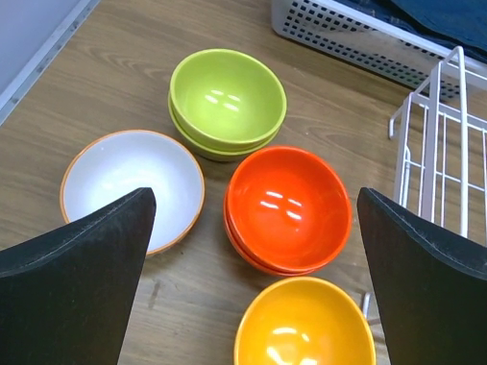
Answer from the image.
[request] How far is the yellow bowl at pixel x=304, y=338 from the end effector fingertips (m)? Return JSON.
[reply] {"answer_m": 0.219}
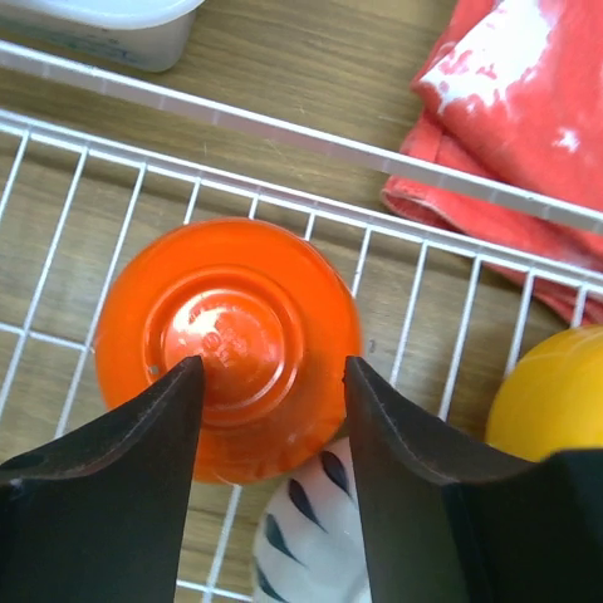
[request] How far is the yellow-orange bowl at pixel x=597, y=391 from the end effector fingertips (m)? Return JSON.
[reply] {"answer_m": 0.126}
